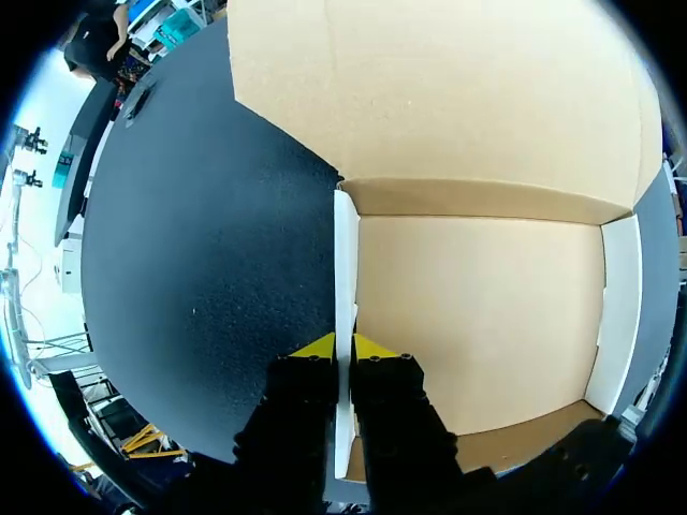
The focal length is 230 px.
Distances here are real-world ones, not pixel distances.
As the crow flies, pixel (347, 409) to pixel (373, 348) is 0.037 m.
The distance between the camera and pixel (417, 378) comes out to 0.066 m.
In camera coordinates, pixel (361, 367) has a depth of 0.074 m.
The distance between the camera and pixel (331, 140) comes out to 0.075 m.
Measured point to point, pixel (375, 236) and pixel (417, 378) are 0.070 m apart.
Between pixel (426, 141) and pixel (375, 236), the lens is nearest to pixel (426, 141).
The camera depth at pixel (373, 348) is 0.086 m.
